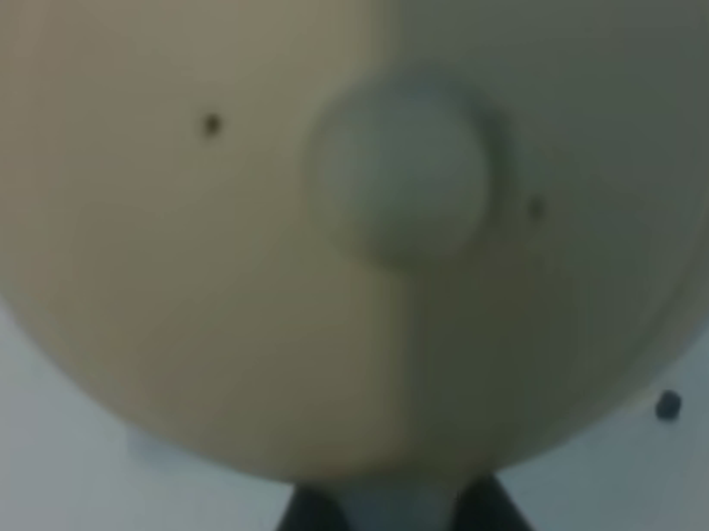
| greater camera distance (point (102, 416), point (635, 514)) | Point (635, 514) |
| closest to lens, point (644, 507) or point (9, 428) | Point (9, 428) |
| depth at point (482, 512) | 0.105 m |
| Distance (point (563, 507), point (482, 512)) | 0.152 m |
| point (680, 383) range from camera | 0.253 m |
